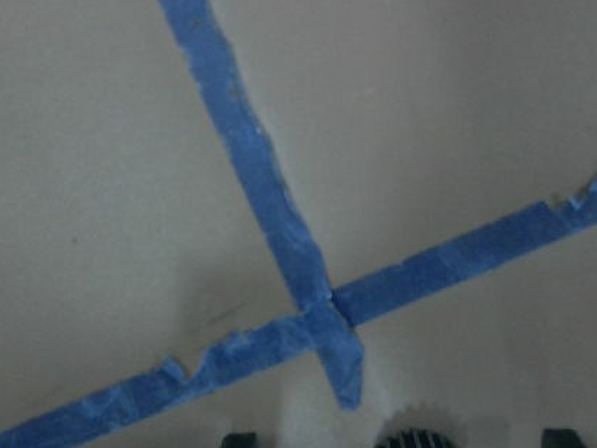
In this picture, how far from the camera is the spot at [476, 112]?

Looks like 141 mm.

What's the as-the-crow-flies distance from the spot at [476, 112] to the spot at [326, 131]?

About 32 mm, straight-line.

How far away does the spot at [307, 342] sit from the point where this was shot?

It's about 151 mm away.

How far away from the viewer does the spot at [326, 131] sit?

I'd say 142 mm.

Measure the straight-line distance from the spot at [196, 19] to the spot at [413, 105].

approx 48 mm

Range to the spot at [123, 284]?

I'd say 149 mm.

